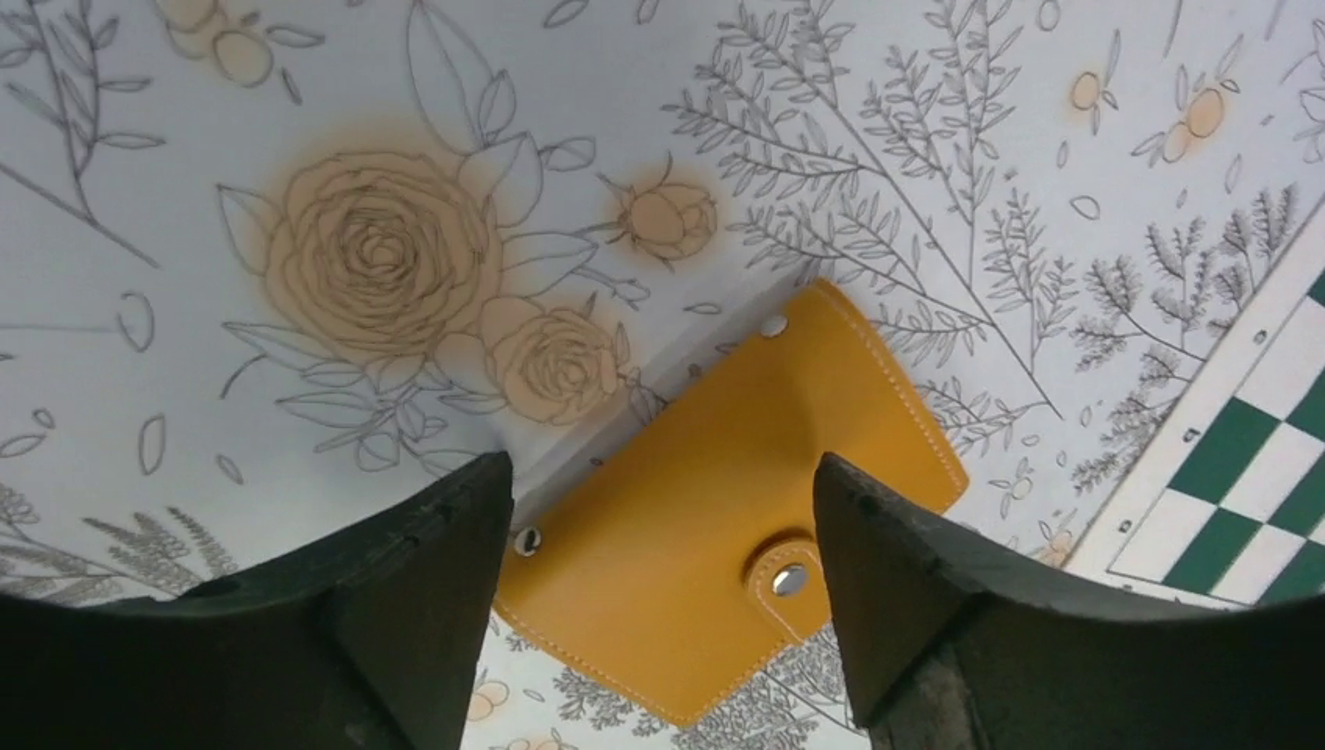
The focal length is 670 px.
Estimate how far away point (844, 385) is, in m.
0.153
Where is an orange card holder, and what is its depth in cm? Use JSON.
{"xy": [664, 592], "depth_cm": 15.8}
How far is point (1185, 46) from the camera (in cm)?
16.1
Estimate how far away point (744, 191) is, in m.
0.142
